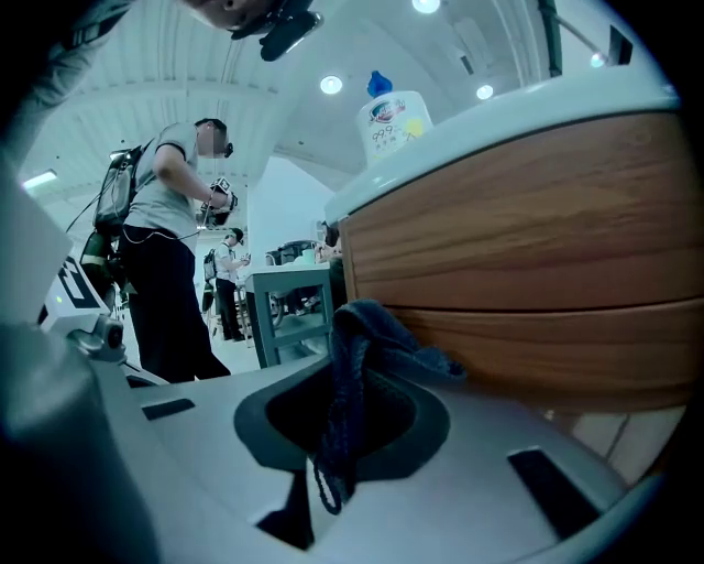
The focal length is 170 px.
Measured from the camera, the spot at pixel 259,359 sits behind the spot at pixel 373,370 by 44.0 in.
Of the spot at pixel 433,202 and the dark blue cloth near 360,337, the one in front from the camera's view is the spot at pixel 433,202.
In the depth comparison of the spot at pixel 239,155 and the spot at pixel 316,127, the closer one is the spot at pixel 239,155.
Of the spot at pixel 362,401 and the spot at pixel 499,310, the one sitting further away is the spot at pixel 362,401.
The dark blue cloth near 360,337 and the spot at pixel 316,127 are 204.4 in apart.
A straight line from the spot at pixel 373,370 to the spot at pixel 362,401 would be 1.0 in long.
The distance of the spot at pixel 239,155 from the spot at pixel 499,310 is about 138.1 in.
